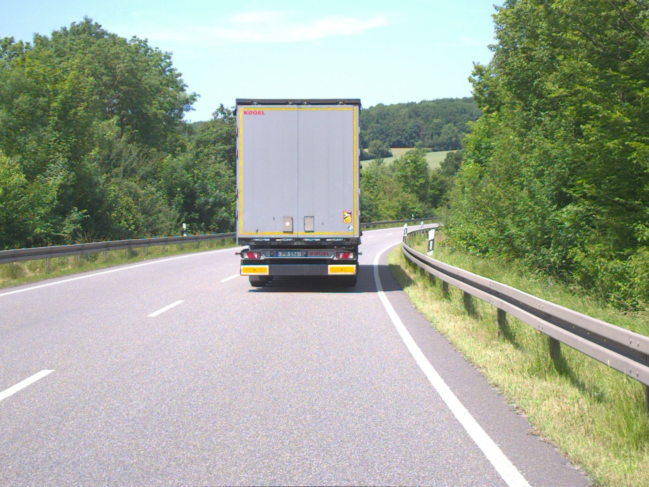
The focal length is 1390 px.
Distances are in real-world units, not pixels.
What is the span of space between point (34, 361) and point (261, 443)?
579cm

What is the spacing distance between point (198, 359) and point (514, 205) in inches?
937

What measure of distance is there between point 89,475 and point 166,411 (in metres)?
2.70

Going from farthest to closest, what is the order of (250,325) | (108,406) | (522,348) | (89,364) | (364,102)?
1. (364,102)
2. (250,325)
3. (522,348)
4. (89,364)
5. (108,406)

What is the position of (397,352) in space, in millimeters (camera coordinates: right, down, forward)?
(832, 1229, 15882)

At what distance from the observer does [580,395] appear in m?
11.7

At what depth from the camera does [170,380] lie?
13140 millimetres

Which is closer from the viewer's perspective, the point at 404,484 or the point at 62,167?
the point at 404,484

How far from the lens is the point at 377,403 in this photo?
37.8ft

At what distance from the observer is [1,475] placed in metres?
8.26

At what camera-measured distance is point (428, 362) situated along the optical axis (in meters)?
14.8

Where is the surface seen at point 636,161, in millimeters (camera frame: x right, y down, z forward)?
(6515, -1696, 29131)

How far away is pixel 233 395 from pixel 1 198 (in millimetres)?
33333

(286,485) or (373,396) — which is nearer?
(286,485)

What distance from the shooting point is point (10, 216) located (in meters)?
43.8

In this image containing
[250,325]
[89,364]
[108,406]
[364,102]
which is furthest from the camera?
[364,102]

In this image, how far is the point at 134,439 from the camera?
9663mm

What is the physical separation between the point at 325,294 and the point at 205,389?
15.5m

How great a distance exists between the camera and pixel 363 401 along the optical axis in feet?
38.2

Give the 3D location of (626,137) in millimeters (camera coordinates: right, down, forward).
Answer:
(5989, -2089, 27647)

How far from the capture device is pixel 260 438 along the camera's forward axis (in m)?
9.66

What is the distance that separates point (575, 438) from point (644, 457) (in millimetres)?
595
